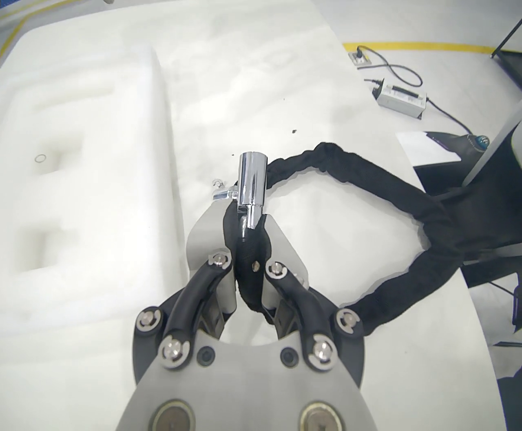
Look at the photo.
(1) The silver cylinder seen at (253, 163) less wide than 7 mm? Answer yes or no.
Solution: No
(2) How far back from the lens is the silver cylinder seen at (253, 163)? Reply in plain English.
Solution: Seen from the camera, the silver cylinder seen at (253, 163) lies at a depth of 13.0 cm.
